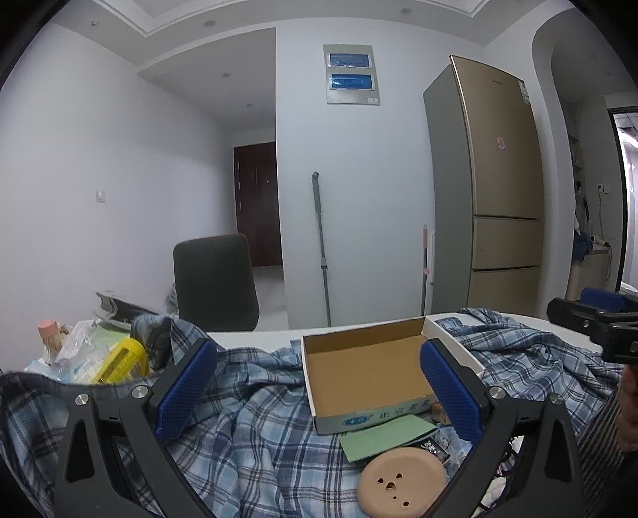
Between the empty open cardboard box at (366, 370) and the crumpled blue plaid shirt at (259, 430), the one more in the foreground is the crumpled blue plaid shirt.
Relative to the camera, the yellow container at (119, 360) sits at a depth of 7.8 inches.
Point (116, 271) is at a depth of 53.6 inches.
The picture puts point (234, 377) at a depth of 11.7 inches.
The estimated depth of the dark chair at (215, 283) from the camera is 40.1 inches.
